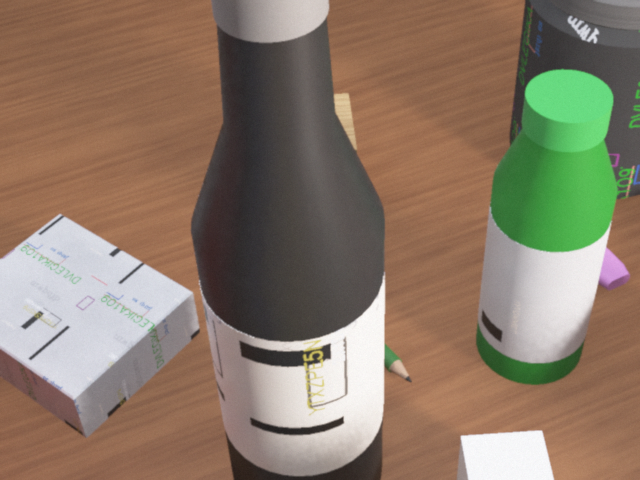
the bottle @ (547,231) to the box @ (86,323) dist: 19 cm
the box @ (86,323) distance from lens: 45 cm
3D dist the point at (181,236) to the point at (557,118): 22 cm
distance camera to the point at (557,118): 36 cm
